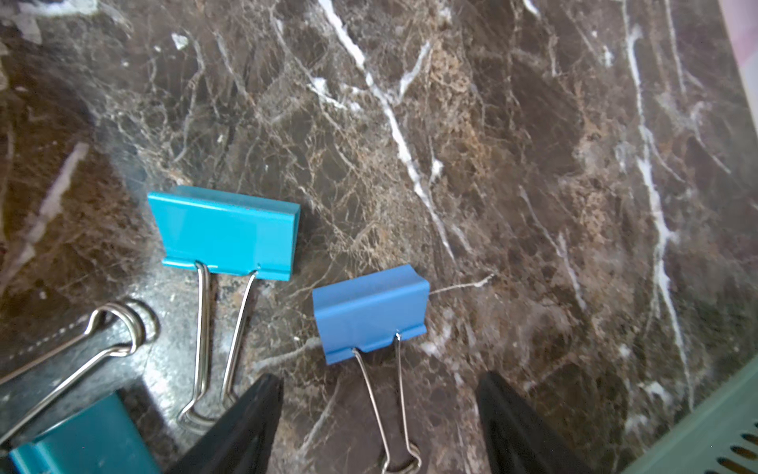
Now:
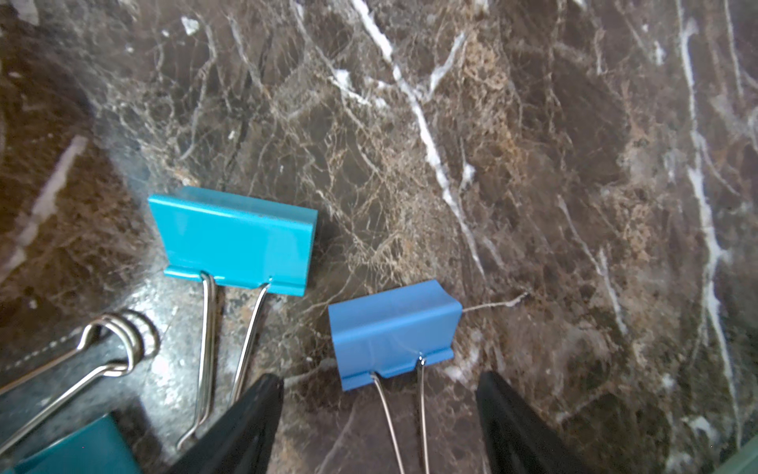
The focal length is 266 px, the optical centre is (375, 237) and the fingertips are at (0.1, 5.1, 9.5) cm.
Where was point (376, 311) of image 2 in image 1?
[356, 293]
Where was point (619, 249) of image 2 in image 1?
[577, 233]
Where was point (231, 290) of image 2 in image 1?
[223, 278]
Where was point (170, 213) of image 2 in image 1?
[166, 208]
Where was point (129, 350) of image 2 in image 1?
[132, 335]
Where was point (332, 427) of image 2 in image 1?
[319, 399]
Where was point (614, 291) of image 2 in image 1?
[573, 271]
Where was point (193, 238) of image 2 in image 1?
[188, 231]
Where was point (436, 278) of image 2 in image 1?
[410, 263]
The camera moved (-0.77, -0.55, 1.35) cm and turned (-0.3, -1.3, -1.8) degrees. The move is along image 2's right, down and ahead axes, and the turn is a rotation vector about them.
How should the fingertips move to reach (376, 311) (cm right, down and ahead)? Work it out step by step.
Same point in image 1: (356, 293)
Lens distortion: small
With the camera's turn undone = (356, 293) rotated by (0.3, 1.3, 1.8) degrees = (360, 291)
Parallax in y = 291 − 311 = -20 px
Pixels from centre = 291 − 237 = 54 px
Depth = (focal length × move down − pixels from centre × move ahead) ÷ parallax = (266 × (-0.55) − 54 × 1.35) ÷ (-20) = (-146.3 − 72.9) ÷ (-20) = -219.2 ÷ (-20) = 11.0 cm
Right of the camera ≈ 0.0 cm
Down from the camera ≈ 2.8 cm
Offset = (right, down, depth) − fingertips = (0.0, 2.8, 11.0) − (0.1, 5.1, 9.5) = (-0.1, -2.3, 1.5) cm
Between the fingers? no
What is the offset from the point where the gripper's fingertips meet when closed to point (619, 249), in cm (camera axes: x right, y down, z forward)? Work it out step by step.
Same point in image 1: (577, 233)
Lens distortion: small
With the camera's turn undone = (577, 233) rotated by (0.3, 1.3, 1.8) degrees = (587, 238)
Parallax in x = 587 − 619 = -32 px
Pixels from centre = 587 − 375 = 212 px
Depth = (focal length × move right − pixels from centre × move ahead) ÷ parallax = (266 × (-0.77) − 212 × 1.35) ÷ (-32) = (-204.82 − 286.2) ÷ (-32) = -491.02 ÷ (-32) = 15.3 cm
Right of the camera = (x − centre x) × depth ÷ focal length = (619 − 375) × 15.3 ÷ 266 = 14.0 cm
Down from the camera = (y − centre y) × depth ÷ focal length = (249 − 237) × 15.3 ÷ 266 = 0.7 cm
Offset = (right, down, depth) − fingertips = (14.0, 0.7, 15.3) − (0.1, 5.1, 9.5) = (13.9, -4.4, 5.8) cm
Between the fingers? no
